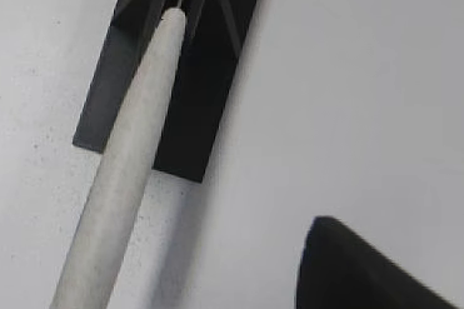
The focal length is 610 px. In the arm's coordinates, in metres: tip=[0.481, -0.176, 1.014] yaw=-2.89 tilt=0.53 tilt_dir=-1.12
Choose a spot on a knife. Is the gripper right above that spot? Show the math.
Knife: at (111, 189)
Where the gripper would land: (178, 223)
Error right in the image ≈ -0.017 m
Error up in the image ≈ 0.018 m
Image right, in the arm's axes = (cos(yaw), sin(yaw)) = (cos(-2.89), sin(-2.89)) = (-0.969, -0.249)
Image up, in the arm's axes = (-sin(yaw), cos(yaw)) = (0.249, -0.969)
Move = error right × image right + error up × image up = -0.017 × (-0.969, -0.249) + 0.018 × (0.249, -0.969) = (0.021, -0.013) m
Goal = tip + move = (0.481, -0.176) + (0.021, -0.013) = (0.502, -0.189) m
Length of the move = √(0.021² + (-0.013)²) = 0.025 m
Lined up (within 0.02 m)? 0.025 ≥ 0.02, so no
